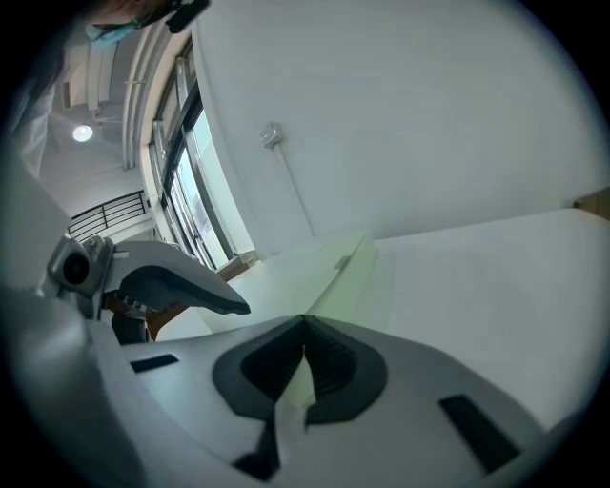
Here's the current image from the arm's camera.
**Question:** Which one is closer to the lens, the point at [360, 180] or the point at [191, 181], in this image?
a: the point at [360, 180]
b: the point at [191, 181]
**Answer:** a

**Question:** What distance is the point at [218, 126] from the camera at?
a: 154.9 inches
b: 22.7 inches
c: 81.7 inches
d: 43.1 inches
**Answer:** b

**Question:** From the camera, how far is the point at [206, 153]?
a: 48.9 inches
b: 28.1 inches
c: 84.8 inches
**Answer:** a

**Question:** Depth order question: does the point at [178, 232] come after the point at [275, 125] going away from the camera?
a: No
b: Yes
**Answer:** b

**Question:** What's the distance from my viewpoint to the point at [324, 148]?
a: 16.9 inches
b: 10.6 inches
**Answer:** a

**Question:** I'm wondering how far the point at [324, 148] is from the point at [218, 126].
a: 109.3 inches
b: 67.3 inches
c: 41.4 inches
d: 25.5 inches
**Answer:** d

